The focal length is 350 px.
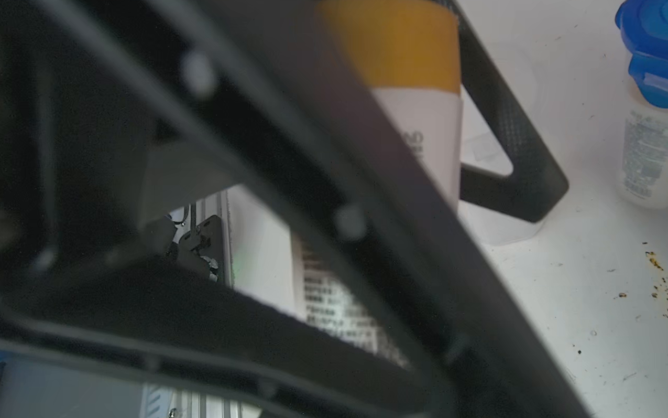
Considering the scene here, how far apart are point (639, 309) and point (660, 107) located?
13.5 centimetres

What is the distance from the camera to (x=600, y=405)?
0.705 feet

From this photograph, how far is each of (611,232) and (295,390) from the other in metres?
0.30

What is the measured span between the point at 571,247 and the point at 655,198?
0.206ft

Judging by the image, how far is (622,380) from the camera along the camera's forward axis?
215mm

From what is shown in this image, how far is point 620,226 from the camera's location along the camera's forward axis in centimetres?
25.5

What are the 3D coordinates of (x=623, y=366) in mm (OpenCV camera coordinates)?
(188, 96, 218)

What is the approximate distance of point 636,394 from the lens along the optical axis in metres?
0.21

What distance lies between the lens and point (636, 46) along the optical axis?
0.530ft

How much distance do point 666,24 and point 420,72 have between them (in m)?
0.19

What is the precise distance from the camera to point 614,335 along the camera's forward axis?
0.746 ft

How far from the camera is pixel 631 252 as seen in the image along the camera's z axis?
0.800 ft

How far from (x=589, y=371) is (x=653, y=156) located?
13.5 centimetres

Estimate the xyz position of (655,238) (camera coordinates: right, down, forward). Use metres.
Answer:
(0.234, 0.020, 0.240)

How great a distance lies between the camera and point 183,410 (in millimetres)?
372

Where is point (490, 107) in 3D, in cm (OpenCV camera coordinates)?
(4.5, -2.7, 9.6)

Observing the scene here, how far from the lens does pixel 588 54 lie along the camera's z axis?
13.42 inches
